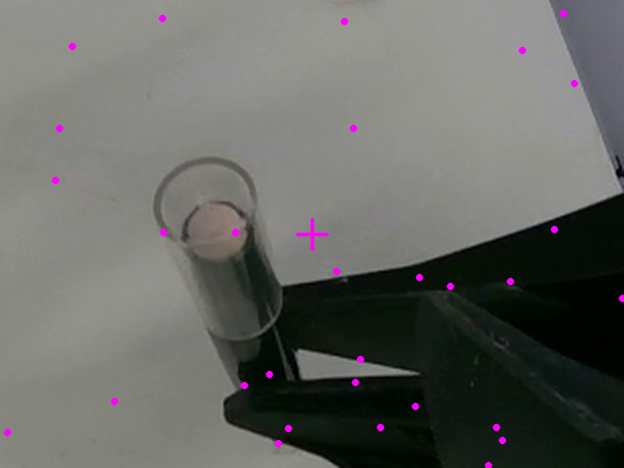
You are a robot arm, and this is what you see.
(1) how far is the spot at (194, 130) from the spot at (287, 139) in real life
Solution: 0.065m
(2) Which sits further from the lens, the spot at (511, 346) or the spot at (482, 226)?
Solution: the spot at (482, 226)
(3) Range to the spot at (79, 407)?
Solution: 0.384m
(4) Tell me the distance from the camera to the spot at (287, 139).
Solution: 0.483m
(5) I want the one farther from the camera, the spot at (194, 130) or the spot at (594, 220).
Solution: the spot at (194, 130)
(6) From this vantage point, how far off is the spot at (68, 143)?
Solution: 0.394m
